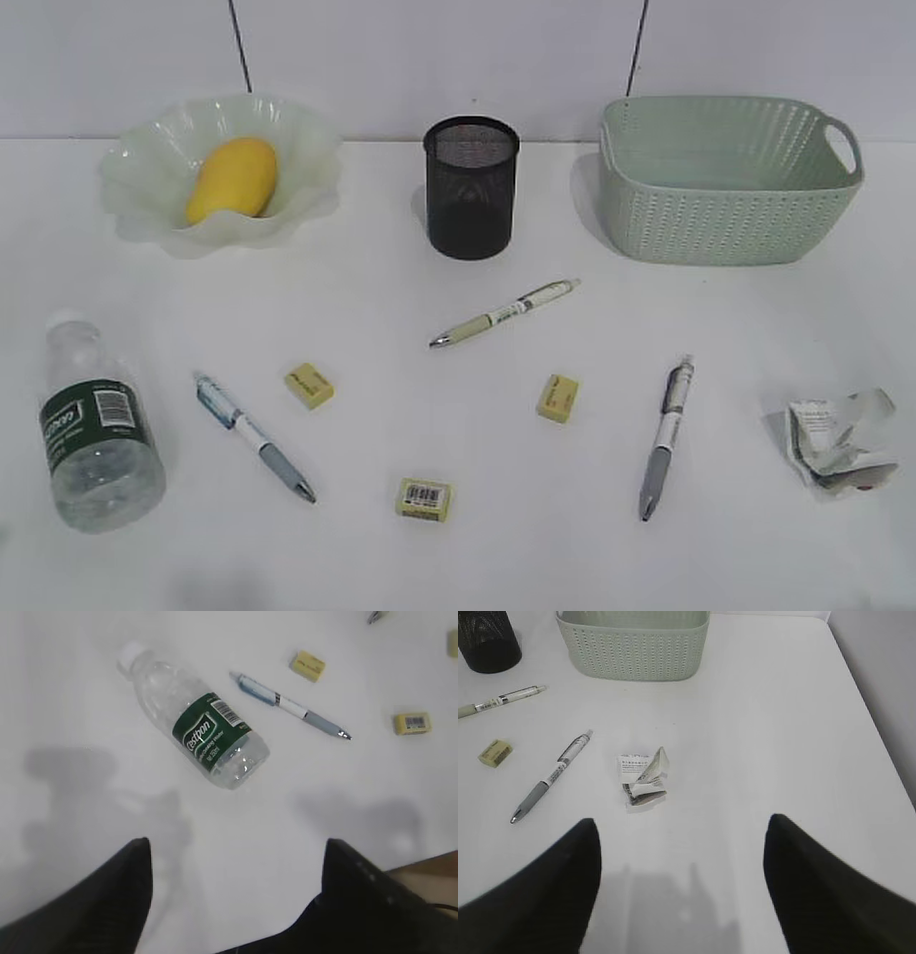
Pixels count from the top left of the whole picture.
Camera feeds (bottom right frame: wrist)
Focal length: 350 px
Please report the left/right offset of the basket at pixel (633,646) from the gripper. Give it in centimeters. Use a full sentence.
Laterally, the basket at pixel (633,646) lies away from the gripper tips by 6.1 cm to the left.
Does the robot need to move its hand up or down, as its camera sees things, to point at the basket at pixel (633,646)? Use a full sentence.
In my own camera frame, to point at the basket at pixel (633,646) I have to go up.
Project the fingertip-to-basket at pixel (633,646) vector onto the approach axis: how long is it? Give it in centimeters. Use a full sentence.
Looking down the gripper's axis, the fingertips are behind the basket at pixel (633,646) by 39.8 cm.
